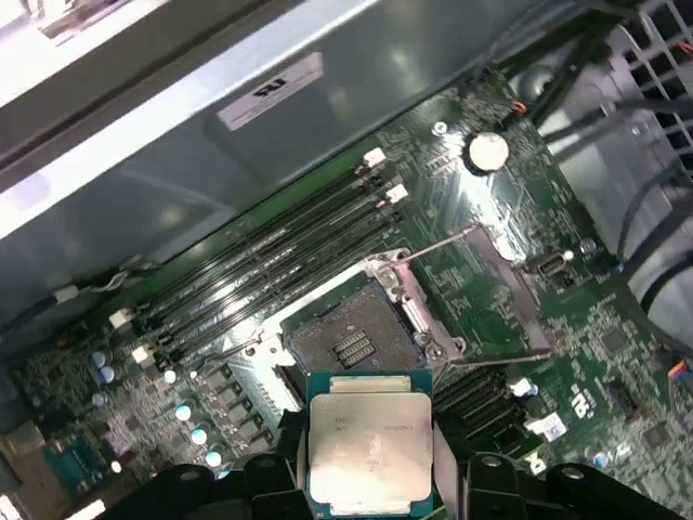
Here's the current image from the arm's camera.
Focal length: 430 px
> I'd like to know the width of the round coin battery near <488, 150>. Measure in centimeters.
Roughly 2.4 cm.
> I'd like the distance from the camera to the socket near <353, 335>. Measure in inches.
8.9 in or so.
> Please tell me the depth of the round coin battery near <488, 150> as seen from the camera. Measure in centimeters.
It's roughly 22.0 cm from the lens.
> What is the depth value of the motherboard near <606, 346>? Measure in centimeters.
About 23.1 cm.
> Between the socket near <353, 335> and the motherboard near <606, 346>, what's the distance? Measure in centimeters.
My estimate is 13.8 cm.
